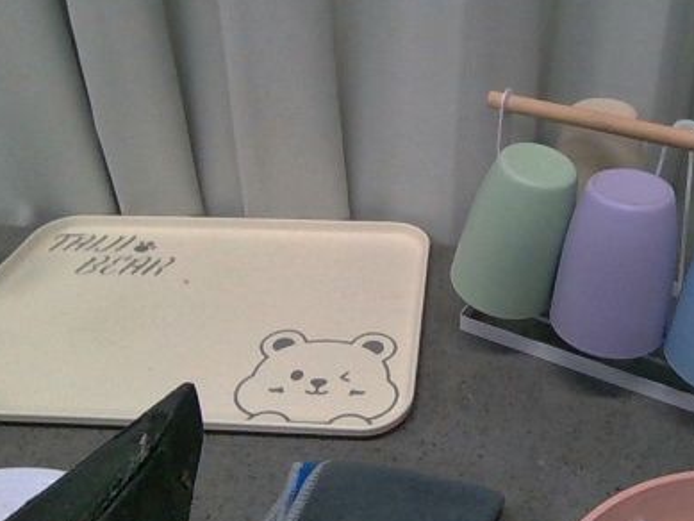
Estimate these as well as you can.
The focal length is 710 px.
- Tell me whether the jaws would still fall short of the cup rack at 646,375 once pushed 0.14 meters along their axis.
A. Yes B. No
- A. Yes
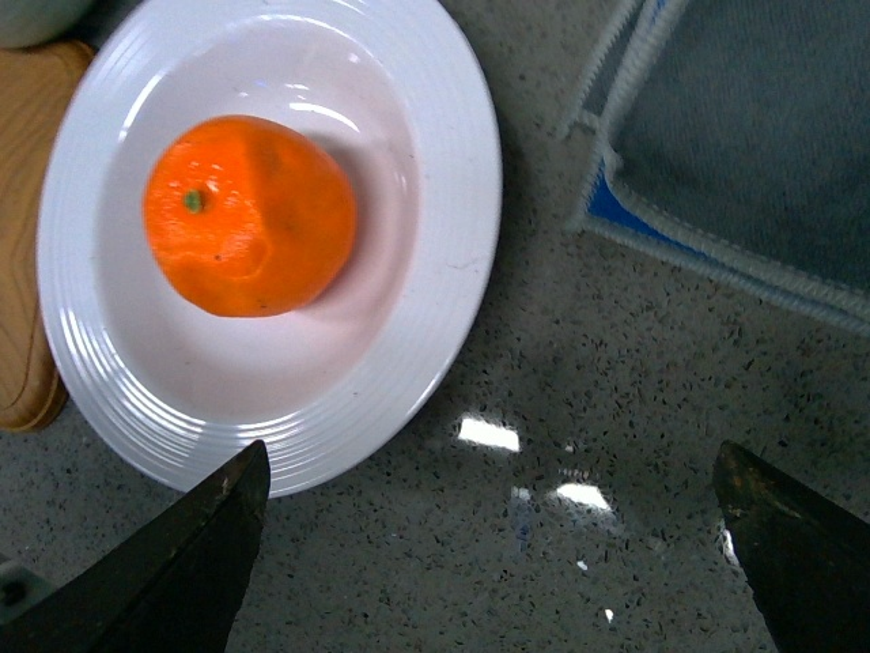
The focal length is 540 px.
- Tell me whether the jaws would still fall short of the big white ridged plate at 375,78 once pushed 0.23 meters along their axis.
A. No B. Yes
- A. No
